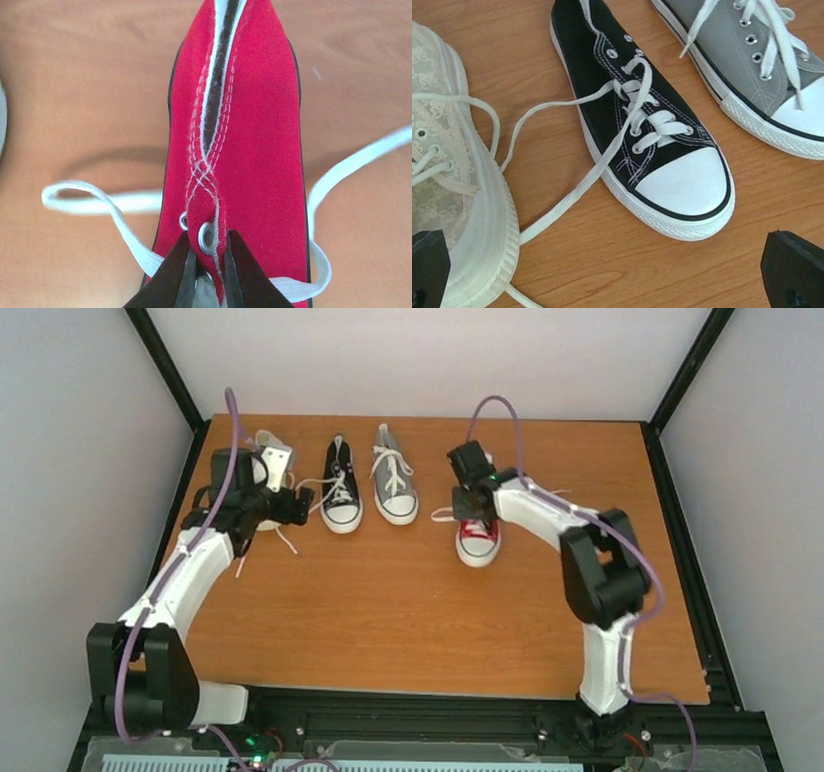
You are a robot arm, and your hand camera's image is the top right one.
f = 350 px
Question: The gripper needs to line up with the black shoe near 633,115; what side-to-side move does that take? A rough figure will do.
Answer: That's 2 cm to the right.

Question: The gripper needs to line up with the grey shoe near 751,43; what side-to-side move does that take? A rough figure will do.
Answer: That's 12 cm to the right.

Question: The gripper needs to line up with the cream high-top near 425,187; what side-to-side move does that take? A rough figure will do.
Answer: That's 12 cm to the left.

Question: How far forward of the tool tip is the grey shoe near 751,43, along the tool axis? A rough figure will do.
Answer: Close to 22 cm.

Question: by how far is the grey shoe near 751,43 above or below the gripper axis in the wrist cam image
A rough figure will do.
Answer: 1 cm up relative to the gripper axis.

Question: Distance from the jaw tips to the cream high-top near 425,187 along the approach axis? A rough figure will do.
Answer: About 13 cm.

